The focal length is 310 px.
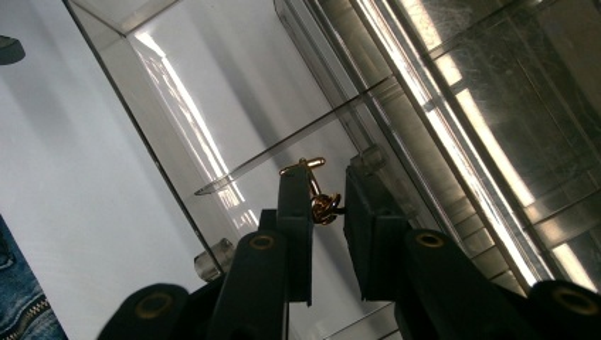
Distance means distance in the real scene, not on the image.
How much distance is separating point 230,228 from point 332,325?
0.279ft

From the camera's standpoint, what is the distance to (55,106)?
19.2 cm

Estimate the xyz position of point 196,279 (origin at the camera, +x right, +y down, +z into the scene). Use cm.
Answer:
(-6.4, 6.8, 18.8)

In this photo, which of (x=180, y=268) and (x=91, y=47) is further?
(x=180, y=268)

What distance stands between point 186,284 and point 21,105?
15.2cm

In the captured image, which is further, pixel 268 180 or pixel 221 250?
pixel 268 180

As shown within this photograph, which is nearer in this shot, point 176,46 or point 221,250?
point 221,250

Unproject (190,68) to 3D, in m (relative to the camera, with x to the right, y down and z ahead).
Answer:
(-0.068, -0.063, 0.190)

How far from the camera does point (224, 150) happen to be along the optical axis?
0.189 metres

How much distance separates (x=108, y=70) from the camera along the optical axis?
0.313 feet

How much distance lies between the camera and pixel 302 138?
0.188 m

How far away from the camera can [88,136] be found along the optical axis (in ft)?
0.627

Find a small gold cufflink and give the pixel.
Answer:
(322, 206)

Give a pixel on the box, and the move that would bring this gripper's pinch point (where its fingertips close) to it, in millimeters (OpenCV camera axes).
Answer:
(162, 115), offset (-94, -40, 78)

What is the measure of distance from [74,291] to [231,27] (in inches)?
7.51

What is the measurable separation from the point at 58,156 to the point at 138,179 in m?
0.053

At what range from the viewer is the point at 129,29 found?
0.627 ft

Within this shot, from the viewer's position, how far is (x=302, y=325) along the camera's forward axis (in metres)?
0.186

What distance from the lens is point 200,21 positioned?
19.0cm
